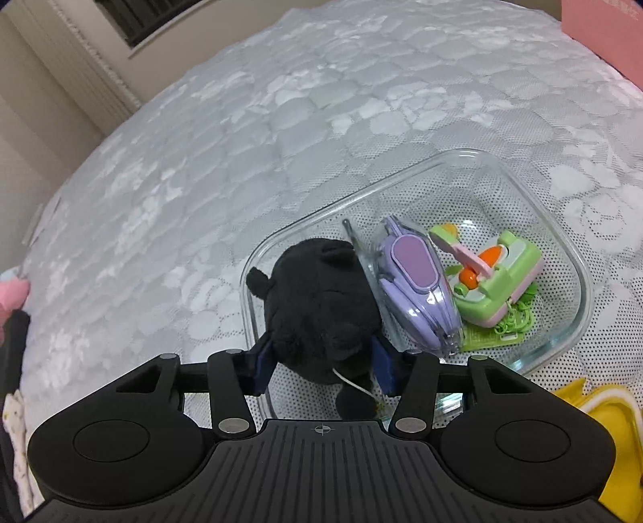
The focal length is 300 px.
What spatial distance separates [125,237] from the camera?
399 millimetres

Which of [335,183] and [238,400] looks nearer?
[238,400]

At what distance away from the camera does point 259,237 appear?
0.281 m

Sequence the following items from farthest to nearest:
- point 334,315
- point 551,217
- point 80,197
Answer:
1. point 80,197
2. point 551,217
3. point 334,315

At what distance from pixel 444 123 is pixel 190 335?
32.7 centimetres

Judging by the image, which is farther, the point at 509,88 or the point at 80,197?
the point at 80,197

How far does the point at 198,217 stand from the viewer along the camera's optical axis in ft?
1.110

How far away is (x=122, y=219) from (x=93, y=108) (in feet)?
5.598

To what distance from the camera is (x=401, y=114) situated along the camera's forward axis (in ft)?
0.973

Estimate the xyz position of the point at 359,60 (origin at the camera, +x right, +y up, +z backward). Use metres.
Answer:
(0.060, 0.331, -0.403)

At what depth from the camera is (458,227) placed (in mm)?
210

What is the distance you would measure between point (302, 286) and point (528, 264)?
0.417ft

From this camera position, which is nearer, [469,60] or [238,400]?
[238,400]

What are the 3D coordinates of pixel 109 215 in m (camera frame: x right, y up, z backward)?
(-0.419, 0.100, -0.480)

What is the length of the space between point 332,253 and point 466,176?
15.1 centimetres

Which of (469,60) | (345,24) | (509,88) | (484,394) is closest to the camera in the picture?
(484,394)

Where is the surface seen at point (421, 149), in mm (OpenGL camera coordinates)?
(95, 111, -261)

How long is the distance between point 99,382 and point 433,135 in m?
0.474

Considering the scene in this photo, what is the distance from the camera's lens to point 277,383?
8.07 inches

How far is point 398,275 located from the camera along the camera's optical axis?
0.151 meters

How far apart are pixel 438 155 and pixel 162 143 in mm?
558

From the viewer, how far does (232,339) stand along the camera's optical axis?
0.237 metres

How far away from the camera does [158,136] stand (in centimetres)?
57.7
